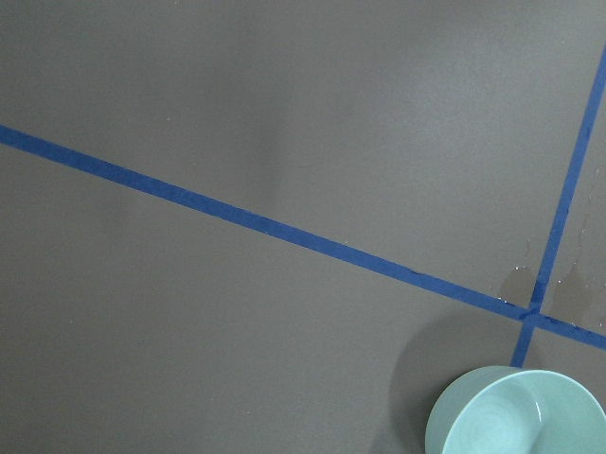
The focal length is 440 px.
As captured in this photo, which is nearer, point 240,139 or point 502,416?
point 240,139

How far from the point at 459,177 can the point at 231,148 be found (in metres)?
0.157

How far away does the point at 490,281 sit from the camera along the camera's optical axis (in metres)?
0.311

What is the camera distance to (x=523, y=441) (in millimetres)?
312

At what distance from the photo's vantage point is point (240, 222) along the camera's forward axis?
11.11 inches

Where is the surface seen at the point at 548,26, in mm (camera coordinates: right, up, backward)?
(176, 145, -313)

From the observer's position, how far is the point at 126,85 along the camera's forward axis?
26.9cm

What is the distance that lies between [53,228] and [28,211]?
0.017 metres

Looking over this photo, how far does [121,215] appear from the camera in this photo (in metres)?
0.270

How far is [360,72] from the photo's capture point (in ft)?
0.959

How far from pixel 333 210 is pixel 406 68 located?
109mm

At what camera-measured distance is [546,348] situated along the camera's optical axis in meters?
0.319

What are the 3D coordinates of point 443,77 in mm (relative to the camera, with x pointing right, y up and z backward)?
(97, 104, -302)

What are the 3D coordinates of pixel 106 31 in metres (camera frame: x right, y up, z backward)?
(-0.119, 0.120, -0.266)

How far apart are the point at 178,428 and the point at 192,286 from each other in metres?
0.091

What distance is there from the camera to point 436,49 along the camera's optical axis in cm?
30.0

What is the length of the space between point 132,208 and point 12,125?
0.273 feet

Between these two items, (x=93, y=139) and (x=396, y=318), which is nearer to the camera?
(x=93, y=139)

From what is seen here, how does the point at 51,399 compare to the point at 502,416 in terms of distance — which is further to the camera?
the point at 502,416

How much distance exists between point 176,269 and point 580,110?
1.005 feet

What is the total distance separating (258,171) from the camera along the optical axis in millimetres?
283
